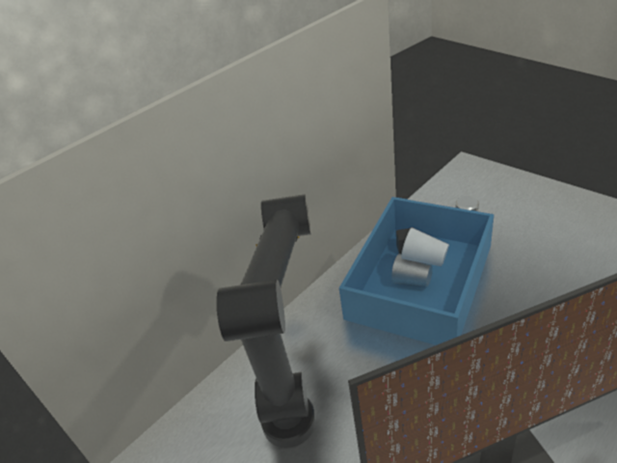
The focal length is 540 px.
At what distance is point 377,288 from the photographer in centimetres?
148.9

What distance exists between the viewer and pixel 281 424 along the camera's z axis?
1.155m

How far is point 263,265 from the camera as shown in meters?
0.983

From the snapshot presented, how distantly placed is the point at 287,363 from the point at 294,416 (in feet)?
0.496

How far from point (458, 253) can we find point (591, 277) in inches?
13.90

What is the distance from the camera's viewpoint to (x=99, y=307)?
1419 millimetres

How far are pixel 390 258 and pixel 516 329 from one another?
0.822 meters

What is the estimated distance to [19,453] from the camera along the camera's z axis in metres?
2.066

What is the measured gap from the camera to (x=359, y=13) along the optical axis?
175.4 centimetres

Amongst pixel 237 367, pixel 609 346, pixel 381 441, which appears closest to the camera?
pixel 381 441

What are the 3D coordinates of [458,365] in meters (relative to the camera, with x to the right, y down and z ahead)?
(0.213, 0.189, 0.756)

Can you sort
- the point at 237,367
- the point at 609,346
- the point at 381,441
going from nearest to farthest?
the point at 381,441 → the point at 609,346 → the point at 237,367

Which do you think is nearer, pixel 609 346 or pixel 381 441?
pixel 381 441

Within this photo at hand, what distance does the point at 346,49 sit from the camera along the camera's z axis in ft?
5.816

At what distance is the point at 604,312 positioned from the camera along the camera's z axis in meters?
0.814

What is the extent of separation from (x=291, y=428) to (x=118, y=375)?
2.090ft

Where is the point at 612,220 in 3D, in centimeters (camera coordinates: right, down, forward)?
(90.5, -3.3, 157.4)

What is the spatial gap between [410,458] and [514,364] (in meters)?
0.231

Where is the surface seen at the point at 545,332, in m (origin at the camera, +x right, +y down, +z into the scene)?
(0.351, 0.149, 0.787)

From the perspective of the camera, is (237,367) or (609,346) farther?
(237,367)

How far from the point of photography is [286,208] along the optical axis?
3.889ft

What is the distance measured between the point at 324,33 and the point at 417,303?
2.875 ft
